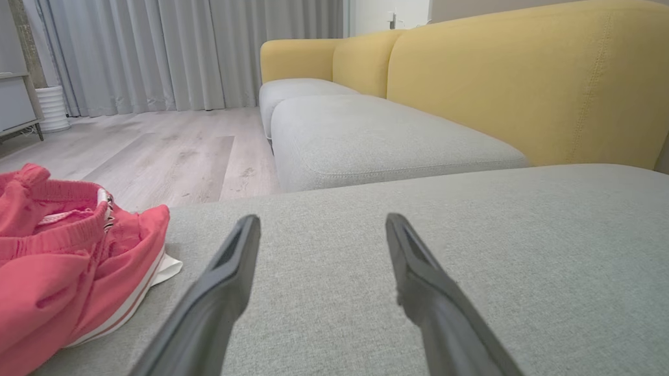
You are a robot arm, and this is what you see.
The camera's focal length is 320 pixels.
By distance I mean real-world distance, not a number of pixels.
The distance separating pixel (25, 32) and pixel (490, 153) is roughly 338 cm.
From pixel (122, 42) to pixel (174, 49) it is 49 cm.
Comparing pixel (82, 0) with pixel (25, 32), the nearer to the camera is pixel (25, 32).
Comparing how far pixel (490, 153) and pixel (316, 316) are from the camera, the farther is pixel (490, 153).
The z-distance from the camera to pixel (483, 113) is 98 cm.
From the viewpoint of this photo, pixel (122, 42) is 306 cm away.
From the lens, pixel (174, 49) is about 319 cm away.
